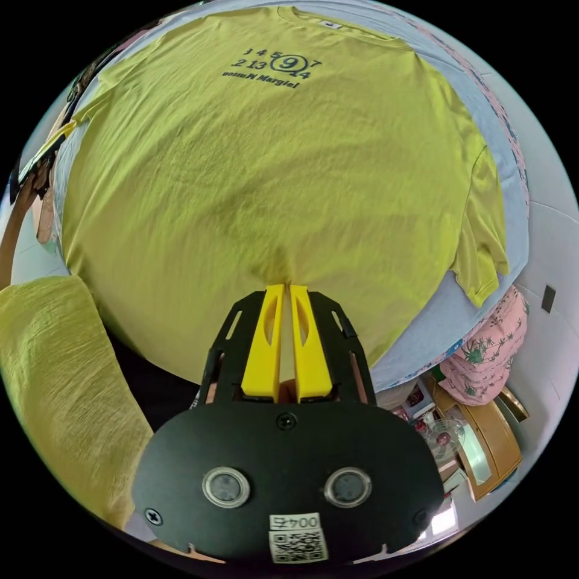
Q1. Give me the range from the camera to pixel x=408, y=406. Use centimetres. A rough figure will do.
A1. Around 114 centimetres.

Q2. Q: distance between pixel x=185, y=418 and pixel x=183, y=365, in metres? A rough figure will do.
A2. Around 0.22 metres.

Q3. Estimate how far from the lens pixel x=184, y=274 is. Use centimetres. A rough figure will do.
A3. Around 15 centimetres.

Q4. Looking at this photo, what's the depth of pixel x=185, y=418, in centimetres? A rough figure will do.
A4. Around 4 centimetres.

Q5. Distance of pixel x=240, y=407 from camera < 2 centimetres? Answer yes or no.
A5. No.

